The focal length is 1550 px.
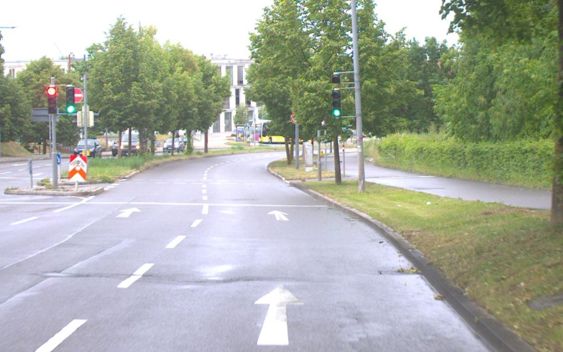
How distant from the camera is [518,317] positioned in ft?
40.8

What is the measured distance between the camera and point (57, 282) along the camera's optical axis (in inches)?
652

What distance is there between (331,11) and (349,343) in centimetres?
4146

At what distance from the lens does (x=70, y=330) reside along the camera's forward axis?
1287cm

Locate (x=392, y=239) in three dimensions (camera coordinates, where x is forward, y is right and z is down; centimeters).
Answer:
(2490, 179, 102)

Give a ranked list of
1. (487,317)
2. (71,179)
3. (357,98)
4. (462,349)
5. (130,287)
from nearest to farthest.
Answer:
(462,349) → (487,317) → (130,287) → (71,179) → (357,98)

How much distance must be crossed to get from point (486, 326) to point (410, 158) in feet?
212

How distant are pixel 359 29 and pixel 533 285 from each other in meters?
39.8

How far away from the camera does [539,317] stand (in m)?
12.1

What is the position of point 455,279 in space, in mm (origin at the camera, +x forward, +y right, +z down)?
(16431, 1847, 1094)

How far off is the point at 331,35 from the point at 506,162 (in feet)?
24.3

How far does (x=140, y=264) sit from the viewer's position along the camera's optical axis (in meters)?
18.9

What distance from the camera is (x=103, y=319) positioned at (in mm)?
13408

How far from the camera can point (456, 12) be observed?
56.2ft

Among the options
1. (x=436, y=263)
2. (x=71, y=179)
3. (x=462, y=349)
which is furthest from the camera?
(x=71, y=179)

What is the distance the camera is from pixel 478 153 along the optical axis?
58.3 meters

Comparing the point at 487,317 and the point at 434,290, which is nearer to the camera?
the point at 487,317

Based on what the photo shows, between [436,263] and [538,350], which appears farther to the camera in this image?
[436,263]

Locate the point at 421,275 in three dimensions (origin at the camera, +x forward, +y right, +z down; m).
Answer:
(18.39, 1.66, 1.17)

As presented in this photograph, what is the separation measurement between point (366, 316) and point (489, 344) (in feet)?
6.70

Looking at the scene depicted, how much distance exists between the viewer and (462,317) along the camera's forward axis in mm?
13773

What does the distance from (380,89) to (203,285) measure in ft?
119

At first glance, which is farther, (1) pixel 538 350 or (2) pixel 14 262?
(2) pixel 14 262
